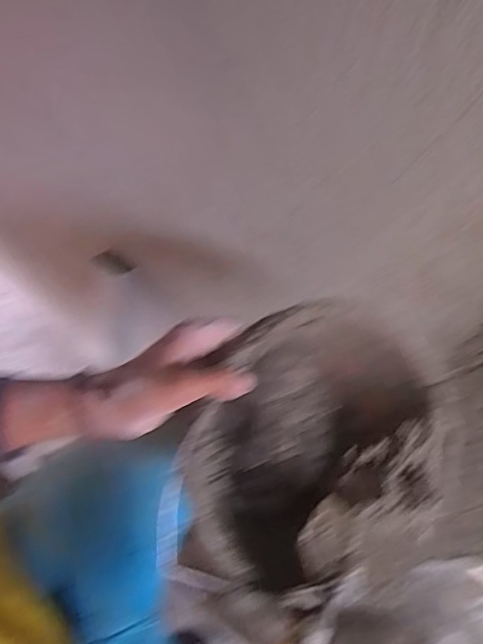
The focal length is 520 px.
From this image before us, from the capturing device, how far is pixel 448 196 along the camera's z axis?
1.310 ft

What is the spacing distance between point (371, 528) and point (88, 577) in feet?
1.007

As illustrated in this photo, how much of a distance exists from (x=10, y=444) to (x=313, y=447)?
0.990 feet

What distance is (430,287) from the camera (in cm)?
50.7

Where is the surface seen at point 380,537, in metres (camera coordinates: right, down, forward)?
(0.104, 0.158, 0.392)

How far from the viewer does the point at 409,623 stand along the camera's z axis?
1.725m

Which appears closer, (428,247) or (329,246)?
(428,247)

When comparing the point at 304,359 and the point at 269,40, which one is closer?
the point at 269,40

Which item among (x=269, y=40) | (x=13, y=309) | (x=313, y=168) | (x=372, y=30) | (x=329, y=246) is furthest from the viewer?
(x=13, y=309)

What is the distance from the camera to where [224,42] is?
0.434 metres

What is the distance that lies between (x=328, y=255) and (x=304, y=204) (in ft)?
0.226

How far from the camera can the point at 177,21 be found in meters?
0.451

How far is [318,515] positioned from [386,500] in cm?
5.9

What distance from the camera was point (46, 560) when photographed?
0.544 meters

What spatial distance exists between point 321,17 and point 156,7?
0.185m

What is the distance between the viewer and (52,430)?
40.4 cm

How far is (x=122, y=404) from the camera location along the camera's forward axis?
0.387 meters

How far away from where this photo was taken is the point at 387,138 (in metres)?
0.388

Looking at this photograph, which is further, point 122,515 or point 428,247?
point 122,515

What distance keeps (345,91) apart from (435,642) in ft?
5.991

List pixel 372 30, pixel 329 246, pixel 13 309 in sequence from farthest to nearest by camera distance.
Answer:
pixel 13 309 → pixel 329 246 → pixel 372 30

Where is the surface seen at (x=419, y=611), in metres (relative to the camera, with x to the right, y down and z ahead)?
(0.582, 0.929, 1.728)

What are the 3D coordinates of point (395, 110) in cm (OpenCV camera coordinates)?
(11.5, -15.7, 36.5)
